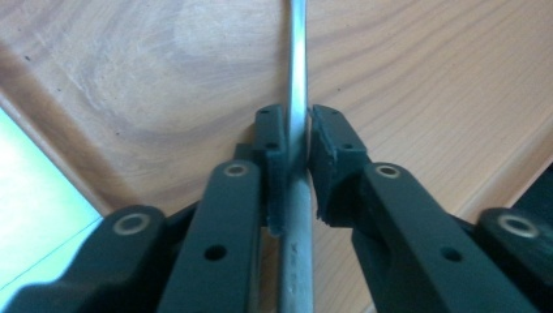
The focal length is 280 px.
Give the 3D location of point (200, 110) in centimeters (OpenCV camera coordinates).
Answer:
(-2.7, -1.6, 9.9)

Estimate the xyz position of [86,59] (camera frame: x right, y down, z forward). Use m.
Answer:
(-0.059, -0.030, 0.087)

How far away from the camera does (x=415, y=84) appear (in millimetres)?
129

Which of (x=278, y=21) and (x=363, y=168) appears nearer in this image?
(x=363, y=168)

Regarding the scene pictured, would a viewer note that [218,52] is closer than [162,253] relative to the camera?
No

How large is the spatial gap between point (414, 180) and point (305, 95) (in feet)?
0.15

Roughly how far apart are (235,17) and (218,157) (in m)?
0.05

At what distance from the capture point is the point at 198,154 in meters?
0.10

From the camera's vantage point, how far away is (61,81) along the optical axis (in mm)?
85

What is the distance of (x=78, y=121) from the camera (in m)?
0.09

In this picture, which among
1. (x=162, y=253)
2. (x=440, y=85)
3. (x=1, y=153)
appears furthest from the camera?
(x=440, y=85)

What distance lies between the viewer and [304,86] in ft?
0.33

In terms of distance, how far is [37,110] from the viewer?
0.08 m

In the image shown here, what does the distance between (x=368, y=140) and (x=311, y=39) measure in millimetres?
48

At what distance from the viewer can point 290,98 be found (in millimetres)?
98

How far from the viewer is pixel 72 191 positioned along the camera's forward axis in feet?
0.30

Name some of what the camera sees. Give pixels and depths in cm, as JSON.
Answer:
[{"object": "handle", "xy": [299, 118], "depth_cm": 9.7}]

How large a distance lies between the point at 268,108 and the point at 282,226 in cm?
4.1
